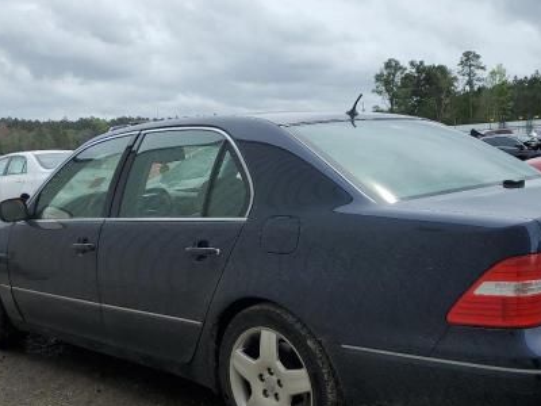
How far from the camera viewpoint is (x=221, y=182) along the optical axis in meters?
3.43

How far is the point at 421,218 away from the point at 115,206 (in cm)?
197

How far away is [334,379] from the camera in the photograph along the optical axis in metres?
2.83

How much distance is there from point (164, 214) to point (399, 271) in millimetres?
1499

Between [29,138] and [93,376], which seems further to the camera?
[29,138]

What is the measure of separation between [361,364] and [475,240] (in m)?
0.65

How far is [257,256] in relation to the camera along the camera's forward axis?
309cm

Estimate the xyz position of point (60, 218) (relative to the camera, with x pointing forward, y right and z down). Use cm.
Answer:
(441, -126, 10)

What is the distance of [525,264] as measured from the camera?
2379 millimetres

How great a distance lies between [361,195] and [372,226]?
197mm

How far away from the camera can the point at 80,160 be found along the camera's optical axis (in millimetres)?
4499

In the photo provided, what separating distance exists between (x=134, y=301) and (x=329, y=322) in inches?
51.6

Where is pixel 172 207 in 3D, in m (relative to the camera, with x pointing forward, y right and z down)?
(3.68, -0.49, 0.03)

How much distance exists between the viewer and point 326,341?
280 centimetres

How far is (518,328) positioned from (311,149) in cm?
122

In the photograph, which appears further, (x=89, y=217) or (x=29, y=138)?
(x=29, y=138)

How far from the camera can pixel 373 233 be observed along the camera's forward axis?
8.87 ft

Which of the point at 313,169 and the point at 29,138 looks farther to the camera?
the point at 29,138

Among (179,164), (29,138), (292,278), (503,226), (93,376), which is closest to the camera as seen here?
(503,226)

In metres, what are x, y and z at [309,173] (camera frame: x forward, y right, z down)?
(3.06, 0.16, -0.12)

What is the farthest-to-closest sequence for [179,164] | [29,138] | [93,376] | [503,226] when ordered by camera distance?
1. [29,138]
2. [93,376]
3. [179,164]
4. [503,226]

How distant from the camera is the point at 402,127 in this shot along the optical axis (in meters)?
3.83

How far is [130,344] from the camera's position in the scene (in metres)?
3.80
